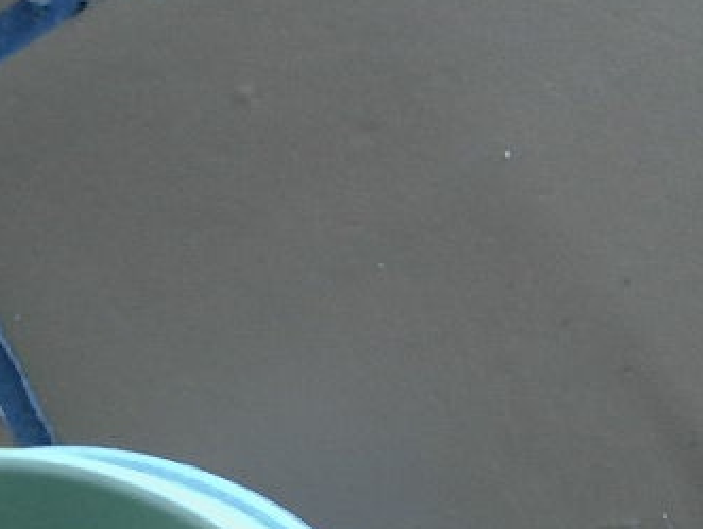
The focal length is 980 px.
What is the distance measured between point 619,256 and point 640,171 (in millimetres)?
19

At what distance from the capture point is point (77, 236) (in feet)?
0.762

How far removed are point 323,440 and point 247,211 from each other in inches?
2.19

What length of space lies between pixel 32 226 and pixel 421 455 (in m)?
0.105

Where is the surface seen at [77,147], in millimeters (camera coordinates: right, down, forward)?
(-64, -27, 234)

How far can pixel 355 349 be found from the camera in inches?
8.79

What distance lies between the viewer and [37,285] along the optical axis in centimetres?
23.2

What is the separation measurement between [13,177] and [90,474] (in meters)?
0.086

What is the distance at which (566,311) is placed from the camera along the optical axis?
0.712 feet

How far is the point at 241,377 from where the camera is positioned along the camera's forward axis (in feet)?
0.743

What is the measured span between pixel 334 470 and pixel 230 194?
0.223ft

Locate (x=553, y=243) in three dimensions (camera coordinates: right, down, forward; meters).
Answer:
(0.045, -0.005, 0.219)

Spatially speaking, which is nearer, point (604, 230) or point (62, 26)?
point (604, 230)

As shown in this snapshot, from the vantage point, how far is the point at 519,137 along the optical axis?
22.1cm

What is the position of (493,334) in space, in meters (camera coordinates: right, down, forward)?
(0.032, 0.016, 0.219)

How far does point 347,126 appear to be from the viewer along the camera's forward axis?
8.93 inches

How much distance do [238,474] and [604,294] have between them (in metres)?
0.092

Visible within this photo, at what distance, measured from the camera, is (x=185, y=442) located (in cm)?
22.7

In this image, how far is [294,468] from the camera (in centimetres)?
22.3
